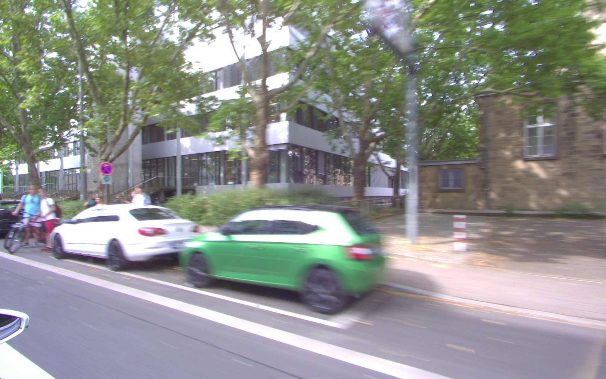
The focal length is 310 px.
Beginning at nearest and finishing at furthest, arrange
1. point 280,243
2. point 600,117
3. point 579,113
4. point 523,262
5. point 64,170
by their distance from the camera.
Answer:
point 280,243 → point 523,262 → point 600,117 → point 579,113 → point 64,170

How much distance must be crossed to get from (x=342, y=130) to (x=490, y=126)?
10.0 meters

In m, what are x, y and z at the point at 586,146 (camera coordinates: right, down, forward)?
(15.73, -2.60, 17.22)

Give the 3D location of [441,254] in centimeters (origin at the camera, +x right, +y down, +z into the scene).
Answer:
(340, 140, 763)

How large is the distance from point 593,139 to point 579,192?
2861mm

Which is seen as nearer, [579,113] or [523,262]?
[523,262]

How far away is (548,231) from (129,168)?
32.9 metres

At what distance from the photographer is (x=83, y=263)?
748 cm

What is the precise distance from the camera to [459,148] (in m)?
32.4

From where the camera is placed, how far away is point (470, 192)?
20.3 metres

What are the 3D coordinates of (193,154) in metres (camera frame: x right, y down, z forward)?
(-11.17, -4.01, 31.60)

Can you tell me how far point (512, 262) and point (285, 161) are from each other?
20784mm

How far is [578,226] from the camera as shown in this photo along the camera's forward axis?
12.7 meters

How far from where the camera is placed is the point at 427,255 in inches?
298

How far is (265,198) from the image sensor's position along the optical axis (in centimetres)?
981

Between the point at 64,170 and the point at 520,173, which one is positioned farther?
the point at 64,170

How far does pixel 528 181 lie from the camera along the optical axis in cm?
1861

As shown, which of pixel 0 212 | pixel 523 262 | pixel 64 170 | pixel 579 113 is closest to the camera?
pixel 523 262

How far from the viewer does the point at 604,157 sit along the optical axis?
16774 millimetres

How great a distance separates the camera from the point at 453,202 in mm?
20822

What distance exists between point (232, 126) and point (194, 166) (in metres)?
26.2

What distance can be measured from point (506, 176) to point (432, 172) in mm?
4298
